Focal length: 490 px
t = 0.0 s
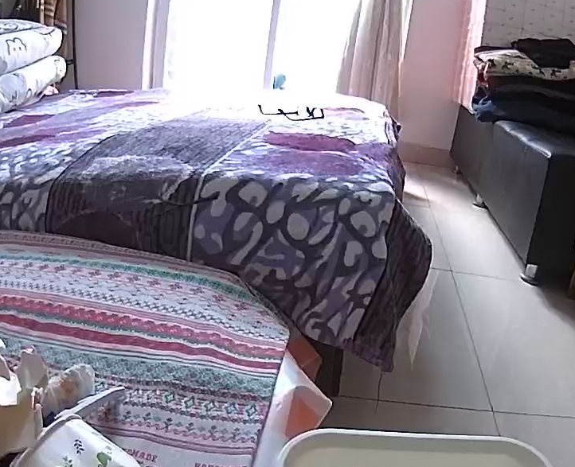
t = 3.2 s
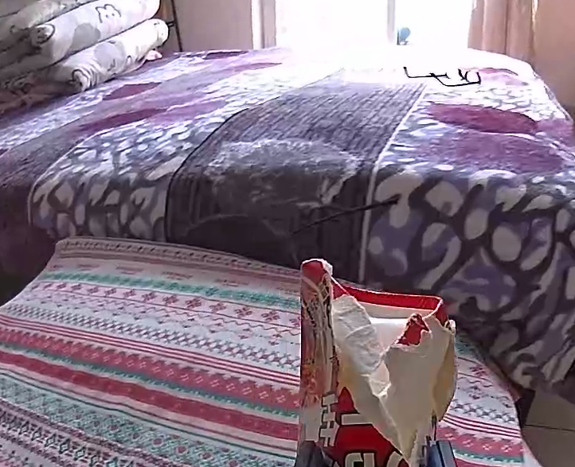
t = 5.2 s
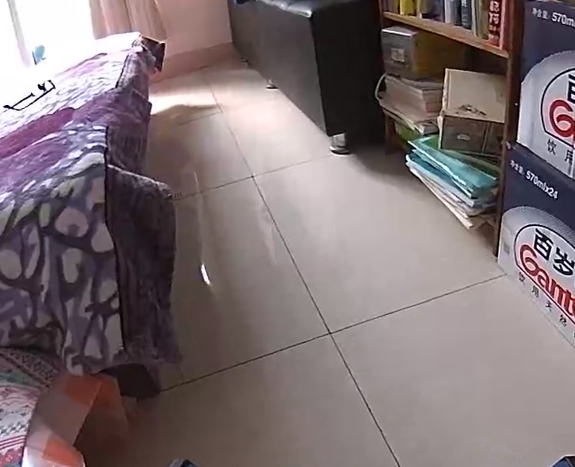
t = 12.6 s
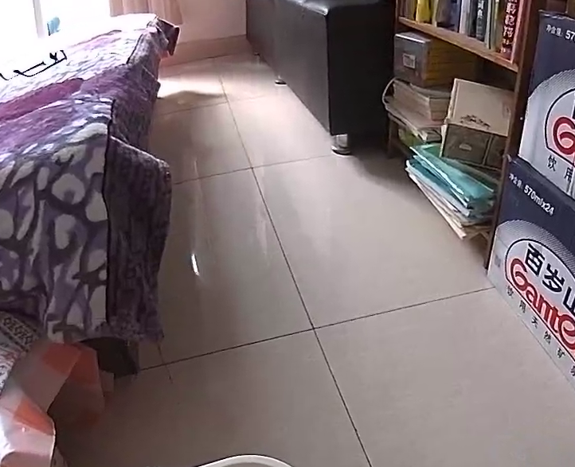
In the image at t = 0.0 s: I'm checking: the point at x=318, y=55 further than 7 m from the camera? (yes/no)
no
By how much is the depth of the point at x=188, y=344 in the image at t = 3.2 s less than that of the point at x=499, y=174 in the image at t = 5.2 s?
0.339 m
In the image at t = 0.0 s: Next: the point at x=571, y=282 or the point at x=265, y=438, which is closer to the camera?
the point at x=265, y=438
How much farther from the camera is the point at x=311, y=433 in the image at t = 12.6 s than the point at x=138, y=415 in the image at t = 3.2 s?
0.220 m
